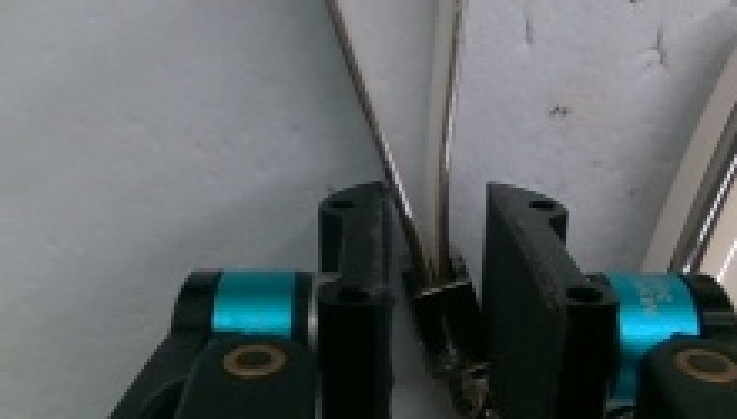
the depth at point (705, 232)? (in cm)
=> Roughly 10.7 centimeters.
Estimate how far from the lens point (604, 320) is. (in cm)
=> 6.3 centimeters, roughly.
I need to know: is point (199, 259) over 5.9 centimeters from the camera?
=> Yes
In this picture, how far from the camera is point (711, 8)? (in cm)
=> Its depth is about 11.1 centimeters.
